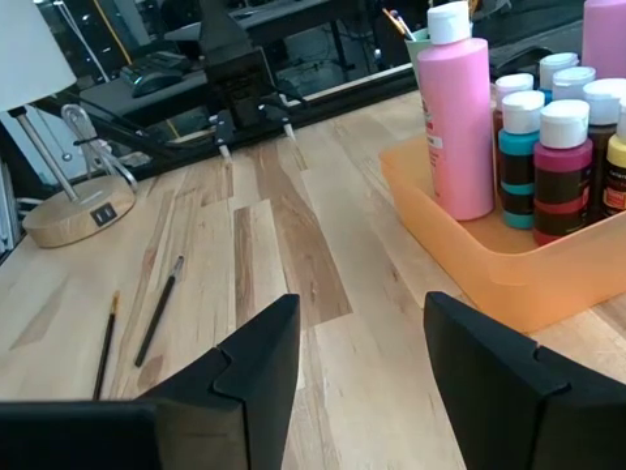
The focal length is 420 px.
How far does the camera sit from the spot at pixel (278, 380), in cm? 7.9cm
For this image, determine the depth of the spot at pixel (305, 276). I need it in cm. 35.4cm
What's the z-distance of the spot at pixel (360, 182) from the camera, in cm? 46.9cm
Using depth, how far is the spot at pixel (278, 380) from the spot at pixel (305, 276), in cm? 27.6cm
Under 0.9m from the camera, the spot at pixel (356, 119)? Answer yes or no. yes
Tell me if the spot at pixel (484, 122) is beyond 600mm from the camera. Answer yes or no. no
